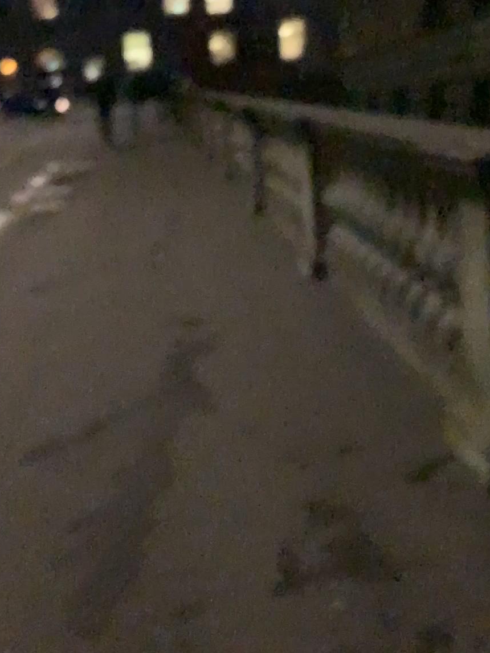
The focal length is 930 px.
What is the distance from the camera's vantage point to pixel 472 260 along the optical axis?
2.98 m

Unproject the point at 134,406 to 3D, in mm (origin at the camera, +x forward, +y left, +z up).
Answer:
(4042, 474, -341)

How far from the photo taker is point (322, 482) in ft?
10.2

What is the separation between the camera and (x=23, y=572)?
2.75 metres

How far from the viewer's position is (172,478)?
328 centimetres

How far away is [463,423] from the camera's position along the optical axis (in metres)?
3.32

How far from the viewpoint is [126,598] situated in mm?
2546

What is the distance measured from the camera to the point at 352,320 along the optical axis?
191 inches

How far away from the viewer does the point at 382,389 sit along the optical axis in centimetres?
386

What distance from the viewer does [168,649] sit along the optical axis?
229 centimetres

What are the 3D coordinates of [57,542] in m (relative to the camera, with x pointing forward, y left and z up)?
(2.90, 0.57, -0.66)

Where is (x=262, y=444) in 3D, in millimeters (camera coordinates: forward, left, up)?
(3474, -67, -438)
